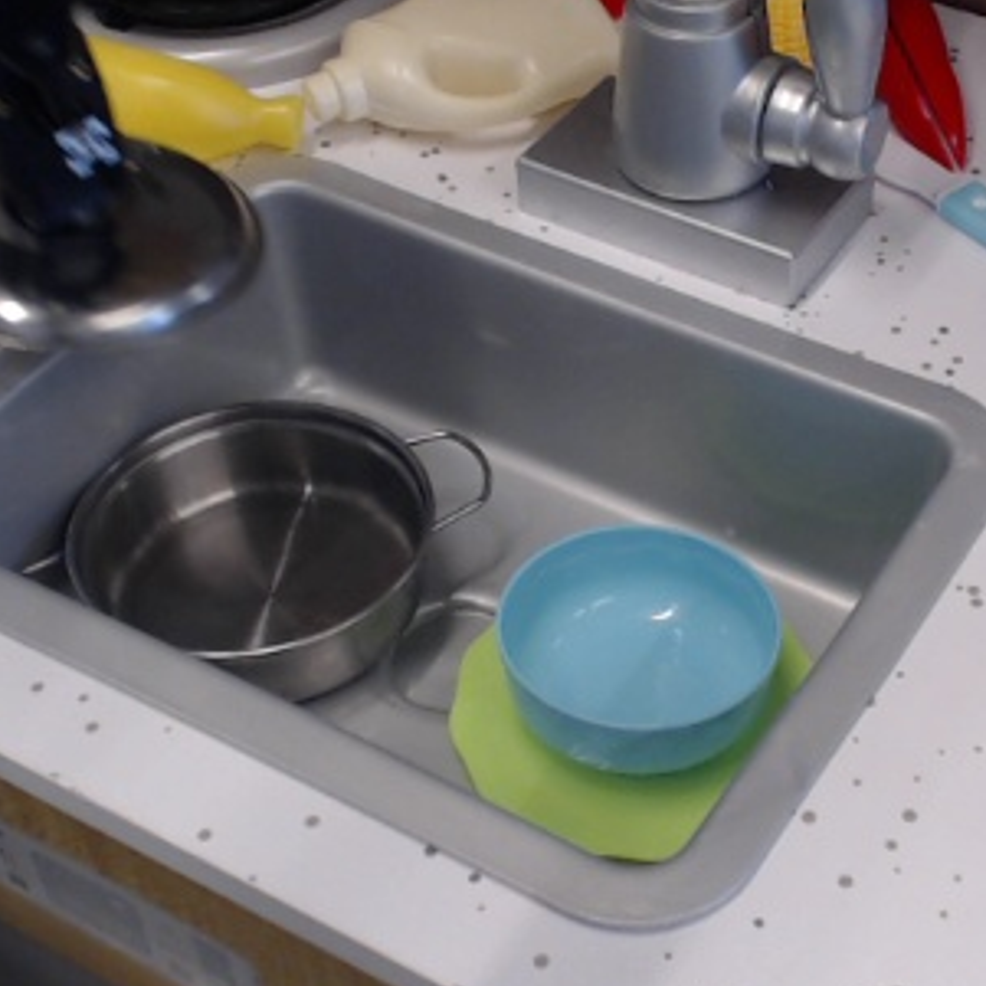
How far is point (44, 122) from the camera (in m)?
0.425
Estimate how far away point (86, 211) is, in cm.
47.5
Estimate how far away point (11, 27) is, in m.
0.417
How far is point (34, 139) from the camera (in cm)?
44.5
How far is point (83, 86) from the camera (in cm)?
44.4
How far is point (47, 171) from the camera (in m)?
0.462
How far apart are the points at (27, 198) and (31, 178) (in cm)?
0.7
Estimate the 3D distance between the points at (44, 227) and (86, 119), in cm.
5.2
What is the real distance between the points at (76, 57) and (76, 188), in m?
0.040
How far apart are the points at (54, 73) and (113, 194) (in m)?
0.064
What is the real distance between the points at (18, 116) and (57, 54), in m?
0.036
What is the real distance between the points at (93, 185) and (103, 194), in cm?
0.4
